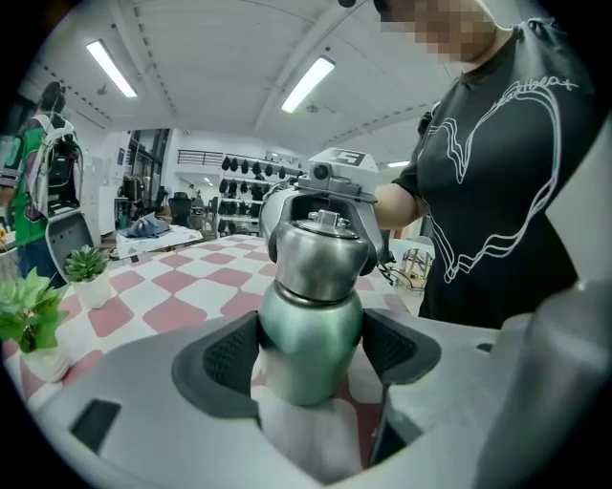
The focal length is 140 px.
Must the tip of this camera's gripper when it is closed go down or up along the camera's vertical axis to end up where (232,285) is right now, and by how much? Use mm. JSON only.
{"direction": "down", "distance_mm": 28}

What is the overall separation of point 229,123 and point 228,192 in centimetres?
174.9

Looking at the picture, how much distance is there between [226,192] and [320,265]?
3049mm

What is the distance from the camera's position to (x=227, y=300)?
198mm

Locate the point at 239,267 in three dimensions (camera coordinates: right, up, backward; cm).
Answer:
(-16.1, -6.3, -31.5)

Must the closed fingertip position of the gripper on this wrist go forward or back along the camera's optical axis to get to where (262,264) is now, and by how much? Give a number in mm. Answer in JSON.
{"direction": "forward", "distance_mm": 247}

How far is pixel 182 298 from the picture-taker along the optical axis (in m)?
0.17

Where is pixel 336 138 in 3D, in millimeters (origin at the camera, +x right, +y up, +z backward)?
(703, 2615, -3207)

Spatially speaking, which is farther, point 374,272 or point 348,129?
point 348,129

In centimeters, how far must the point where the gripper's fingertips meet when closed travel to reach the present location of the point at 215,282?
22.6

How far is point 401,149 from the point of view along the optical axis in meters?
2.84

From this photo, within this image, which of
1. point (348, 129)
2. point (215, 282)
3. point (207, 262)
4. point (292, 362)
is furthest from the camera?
point (348, 129)

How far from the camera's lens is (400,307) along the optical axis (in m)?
0.23

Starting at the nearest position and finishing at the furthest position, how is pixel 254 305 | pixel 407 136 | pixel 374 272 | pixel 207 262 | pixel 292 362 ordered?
1. pixel 292 362
2. pixel 254 305
3. pixel 207 262
4. pixel 374 272
5. pixel 407 136

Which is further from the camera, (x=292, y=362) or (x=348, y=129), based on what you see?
(x=348, y=129)

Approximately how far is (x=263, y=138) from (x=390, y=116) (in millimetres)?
2828

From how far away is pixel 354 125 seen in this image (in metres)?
2.36

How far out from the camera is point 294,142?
11.420 feet

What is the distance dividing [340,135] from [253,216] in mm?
2801

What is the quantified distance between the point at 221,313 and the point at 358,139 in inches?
153.61

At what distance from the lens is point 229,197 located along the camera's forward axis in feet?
8.35

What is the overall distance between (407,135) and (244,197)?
140.95 inches

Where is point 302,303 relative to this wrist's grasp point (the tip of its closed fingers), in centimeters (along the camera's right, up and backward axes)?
(-1.1, 2.2, 4.0)

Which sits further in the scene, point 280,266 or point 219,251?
point 219,251

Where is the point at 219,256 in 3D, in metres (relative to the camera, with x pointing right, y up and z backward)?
(-0.247, -0.043, -0.363)

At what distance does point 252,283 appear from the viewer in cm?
26.2

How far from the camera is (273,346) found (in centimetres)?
7.1
